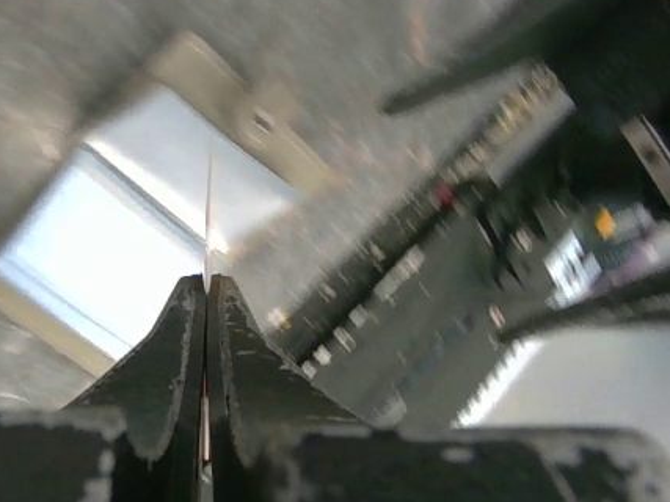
**What is the depth value of pixel (x=319, y=471), in millimetres?**
Depth: 33 mm.

**What is the depth value of pixel (x=305, y=392), in millimetres?**
Depth: 85 mm.

**What is the depth value of pixel (x=617, y=149), in millimetres?**
Depth: 477 mm.

**What is the depth value of pixel (x=250, y=350), in millimetres?**
Depth: 99 mm.

